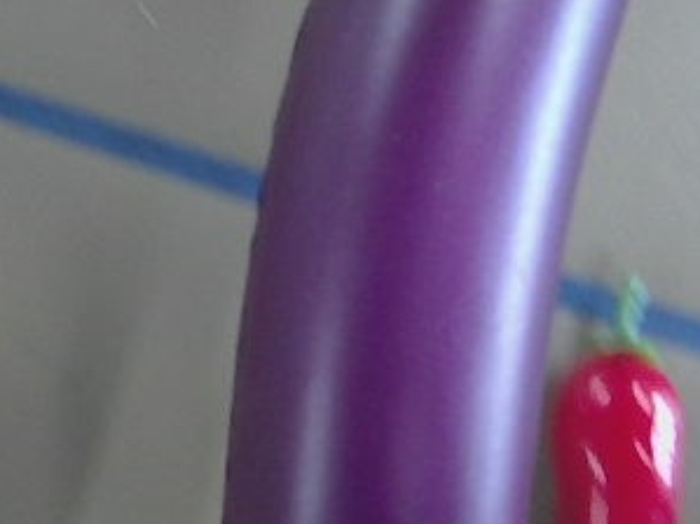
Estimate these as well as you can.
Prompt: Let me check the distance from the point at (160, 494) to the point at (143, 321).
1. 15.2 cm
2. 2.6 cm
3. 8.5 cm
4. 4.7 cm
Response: 4. 4.7 cm

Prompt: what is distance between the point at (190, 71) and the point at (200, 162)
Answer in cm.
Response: 2.7 cm

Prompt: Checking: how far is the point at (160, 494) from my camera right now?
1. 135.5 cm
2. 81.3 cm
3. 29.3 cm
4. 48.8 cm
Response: 3. 29.3 cm

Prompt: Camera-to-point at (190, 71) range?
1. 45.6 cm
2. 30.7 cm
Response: 2. 30.7 cm

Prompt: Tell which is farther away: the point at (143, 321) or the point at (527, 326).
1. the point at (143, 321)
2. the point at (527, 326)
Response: 1. the point at (143, 321)

